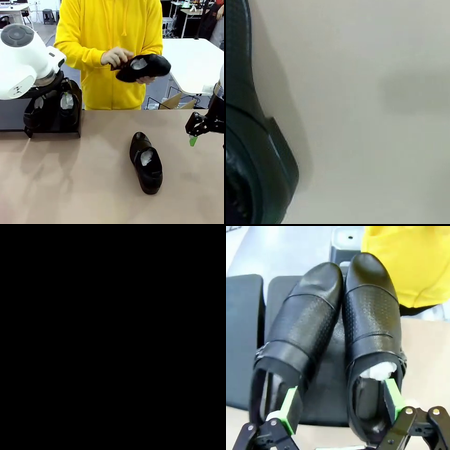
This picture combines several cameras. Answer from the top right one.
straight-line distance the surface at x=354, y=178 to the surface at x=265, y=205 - 10 cm.
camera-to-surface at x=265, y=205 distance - 27 cm.
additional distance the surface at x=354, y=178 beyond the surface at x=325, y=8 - 5 cm.
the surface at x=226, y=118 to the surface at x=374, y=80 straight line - 12 cm.
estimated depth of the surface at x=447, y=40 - 28 cm.
